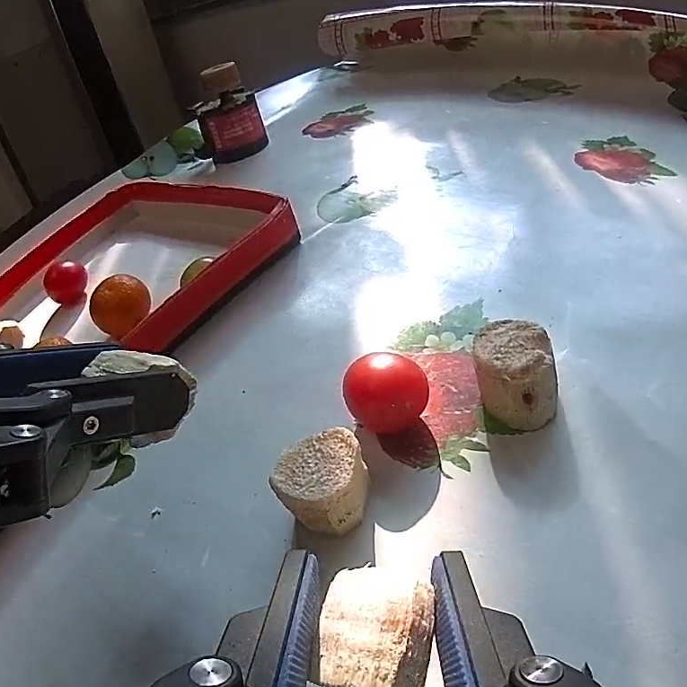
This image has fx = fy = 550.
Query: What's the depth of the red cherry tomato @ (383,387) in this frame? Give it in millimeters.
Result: It's about 203 mm away.
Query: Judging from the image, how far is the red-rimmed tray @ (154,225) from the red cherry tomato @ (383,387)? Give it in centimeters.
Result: Just about 29.5 cm.
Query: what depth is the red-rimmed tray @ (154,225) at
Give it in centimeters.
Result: I'd say 39.3 cm.
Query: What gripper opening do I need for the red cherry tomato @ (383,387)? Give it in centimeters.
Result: It's about 3.2 cm across.
